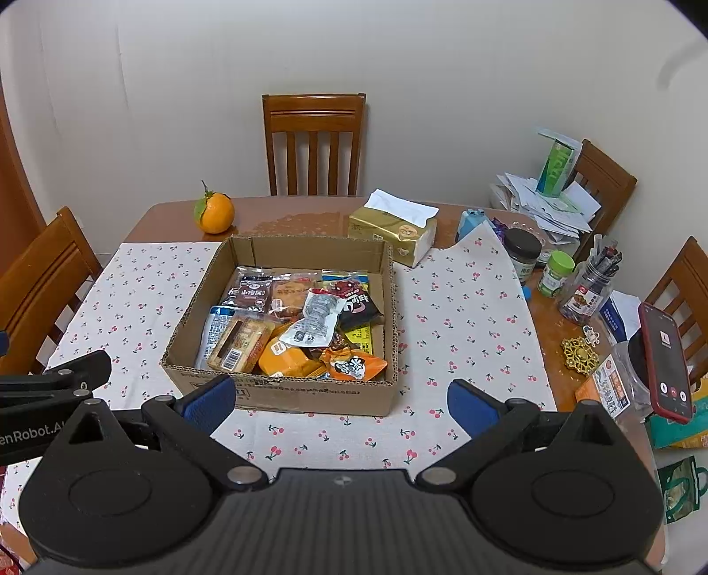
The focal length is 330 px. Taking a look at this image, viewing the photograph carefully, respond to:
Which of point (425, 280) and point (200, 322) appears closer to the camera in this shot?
point (200, 322)

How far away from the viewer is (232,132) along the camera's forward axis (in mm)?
1178

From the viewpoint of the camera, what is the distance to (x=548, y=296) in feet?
1.692

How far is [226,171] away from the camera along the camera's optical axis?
1310 mm

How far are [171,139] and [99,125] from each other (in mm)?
432

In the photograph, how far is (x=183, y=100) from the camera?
1052mm

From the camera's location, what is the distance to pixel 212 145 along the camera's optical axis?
1.216 metres

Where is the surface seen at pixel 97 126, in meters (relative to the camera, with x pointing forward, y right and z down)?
(1.065, -1.161, -0.839)

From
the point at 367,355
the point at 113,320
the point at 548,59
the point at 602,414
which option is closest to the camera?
the point at 602,414

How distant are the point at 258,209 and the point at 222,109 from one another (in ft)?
2.549

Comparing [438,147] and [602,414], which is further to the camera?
[438,147]

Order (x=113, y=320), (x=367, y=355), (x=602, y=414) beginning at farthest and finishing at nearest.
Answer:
1. (x=113, y=320)
2. (x=367, y=355)
3. (x=602, y=414)

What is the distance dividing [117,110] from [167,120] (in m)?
0.284

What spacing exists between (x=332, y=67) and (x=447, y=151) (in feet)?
1.902

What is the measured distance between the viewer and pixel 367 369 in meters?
0.371

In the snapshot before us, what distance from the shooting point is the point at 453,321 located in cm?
47.4

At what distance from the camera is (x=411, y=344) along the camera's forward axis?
0.444 meters

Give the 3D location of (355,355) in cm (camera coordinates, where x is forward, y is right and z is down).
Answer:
(39.1, 1.6, 6.3)

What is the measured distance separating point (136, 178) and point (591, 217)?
2037 mm

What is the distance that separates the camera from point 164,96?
1.027 metres

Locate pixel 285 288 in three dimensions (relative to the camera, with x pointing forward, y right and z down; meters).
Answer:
(0.461, -0.081, -0.021)

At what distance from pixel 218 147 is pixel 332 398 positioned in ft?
4.201

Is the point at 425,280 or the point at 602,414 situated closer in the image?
the point at 602,414
